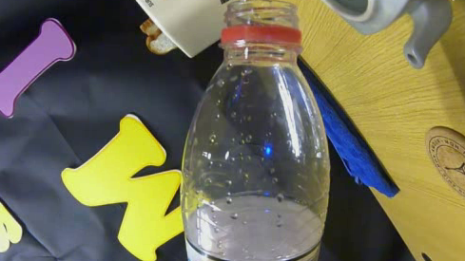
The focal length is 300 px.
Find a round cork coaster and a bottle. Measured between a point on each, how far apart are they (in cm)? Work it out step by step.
Round cork coaster: pixel (461, 162), depth ≈ 29.3 cm
Bottle: pixel (254, 165), depth ≈ 9.6 cm
Gap across the image ≈ 23.8 cm
Depth gap = 29.3 - 9.6 = 19.7 cm
Total distance = √(gap across the image² + depth gap²) = √(23.8² + 19.7²) = 30.9 cm
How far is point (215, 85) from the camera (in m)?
0.104
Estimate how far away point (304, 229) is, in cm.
10.3
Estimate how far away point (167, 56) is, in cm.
59.4
